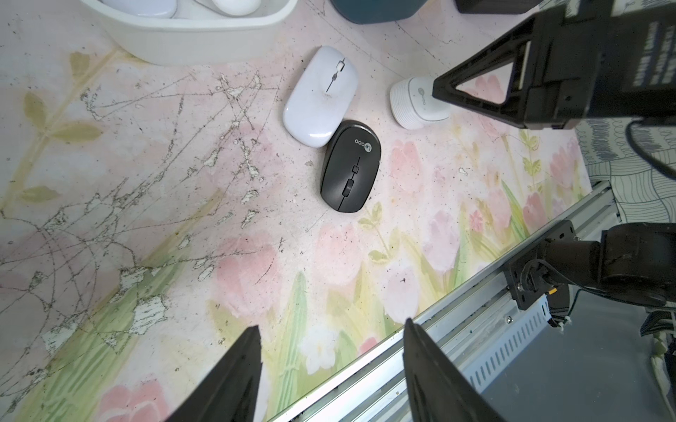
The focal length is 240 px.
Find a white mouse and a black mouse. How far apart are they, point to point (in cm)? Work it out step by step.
White mouse: pixel (325, 90), depth ≈ 24.2 cm
Black mouse: pixel (353, 150), depth ≈ 24.3 cm
Difference in the image plane ≈ 6.4 cm
Depth difference = 24.3 − 24.2 = 0.1 cm
Distance = √(difference in the image plane² + depth difference²) = √(6.4² + 0.1²) = 6.4 cm
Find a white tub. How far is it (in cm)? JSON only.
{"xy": [202, 37], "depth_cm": 18.2}
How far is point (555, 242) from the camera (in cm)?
36.4
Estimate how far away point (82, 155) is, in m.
0.183
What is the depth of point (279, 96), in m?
0.250
